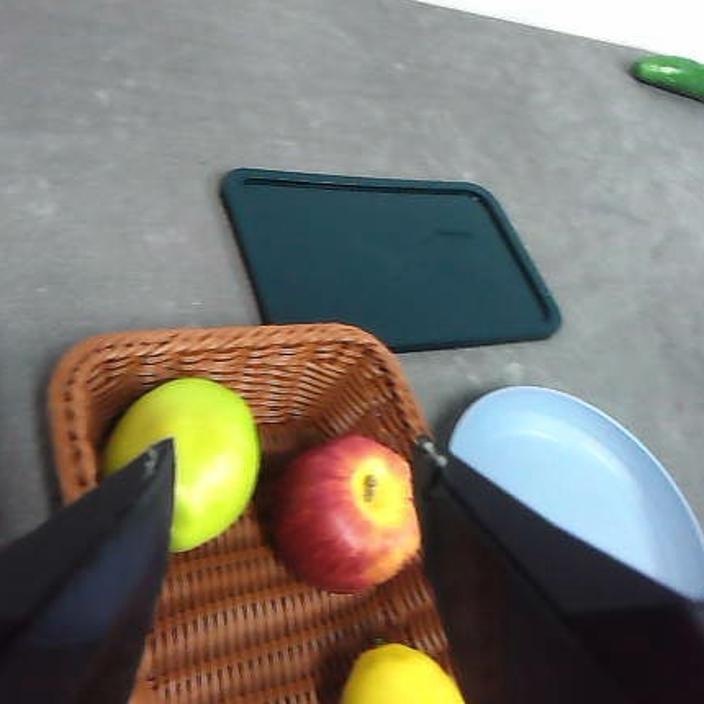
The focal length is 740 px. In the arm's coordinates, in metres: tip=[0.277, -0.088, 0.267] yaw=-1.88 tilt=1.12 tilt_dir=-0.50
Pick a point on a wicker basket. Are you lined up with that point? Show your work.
Wicker basket: at (244, 634)
Going straight down, the gripper lands: below the picture
Gap right in the picture ≈ 0.070 m
Gap up in the picture ≈ 0.054 m
Picture right, in the arm's axes = (cos(yaw), sin(yaw)) = (cos(-1.88), sin(-1.88)) = (-0.304, -0.953)
Picture up, in the arm's axes = (-sin(yaw), cos(yaw)) = (0.953, -0.304)
Move = gap right × picture right + gap up × picture up = 0.070 × (-0.304, -0.953) + 0.054 × (0.953, -0.304) = (0.030, -0.083) m
Target = tip + move = (0.277, -0.088) + (0.030, -0.083) = (0.307, -0.171) m
Distance to move = √(0.030² + (-0.083)²) = 0.088 m
Lined up (within 0.02 m)? 0.088 ≥ 0.02, so no
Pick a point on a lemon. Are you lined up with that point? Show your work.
Lemon: at (393, 672)
Going straight down, the gripper lands: below the picture
Gap right in the picture ≈ 0.126 m
Gap up in the picture ≈ 0.031 m
Picture right, in the arm's axes = (cos(yaw), sin(yaw)) = (cos(-1.88), sin(-1.88)) = (-0.304, -0.953)
Picture up, in the arm's axes = (-sin(yaw), cos(yaw)) = (0.953, -0.304)
Move = gap right × picture right + gap up × picture up = 0.126 × (-0.304, -0.953) + 0.031 × (0.953, -0.304) = (-0.009, -0.130) m
Target = tip + move = (0.277, -0.088) + (-0.009, -0.130) = (0.268, -0.218) m
Distance to move = √((-0.009)² + (-0.130)²) = 0.130 m
Lined up (within 0.02 m)? 0.130 ≥ 0.02, so no
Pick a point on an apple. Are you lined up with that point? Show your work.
Apple: at (342, 498)
Going straight down, the gripper lands: below the picture
Gap right in the picture ≈ 0.092 m
Gap up in the picture ≈ 0.094 m
Picture right, in the arm's axes = (cos(yaw), sin(yaw)) = (cos(-1.88), sin(-1.88)) = (-0.304, -0.953)
Picture up, in the arm's axes = (-sin(yaw), cos(yaw)) = (0.953, -0.304)
Move = gap right × picture right + gap up × picture up = 0.092 × (-0.304, -0.953) + 0.094 × (0.953, -0.304) = (0.062, -0.116) m
Target = tip + move = (0.277, -0.088) + (0.062, -0.116) = (0.339, -0.204) m
Distance to move = √(0.062² + (-0.116)²) = 0.132 m
Lined up (within 0.02 m)? 0.132 ≥ 0.02, so no
